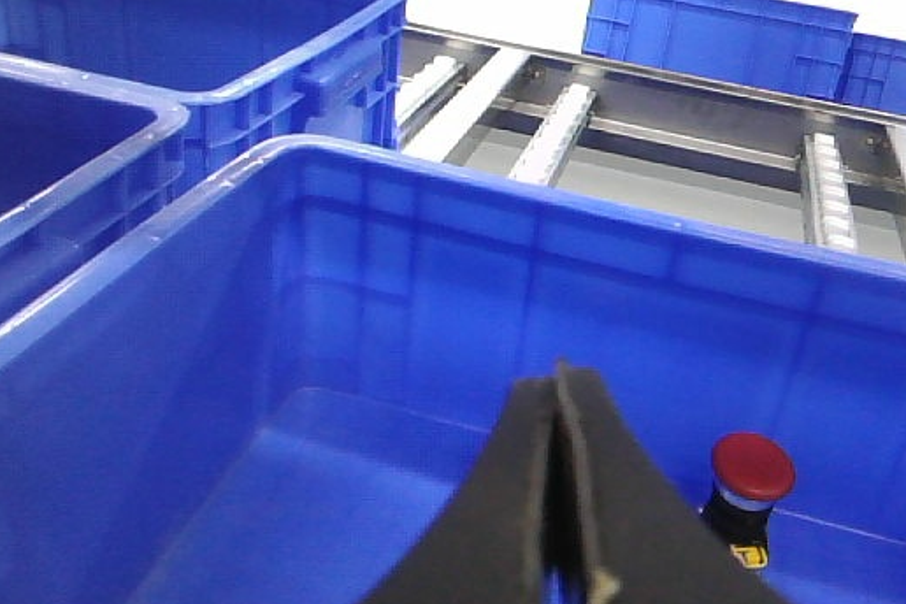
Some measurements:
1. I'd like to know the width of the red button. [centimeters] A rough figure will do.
4cm, roughly.
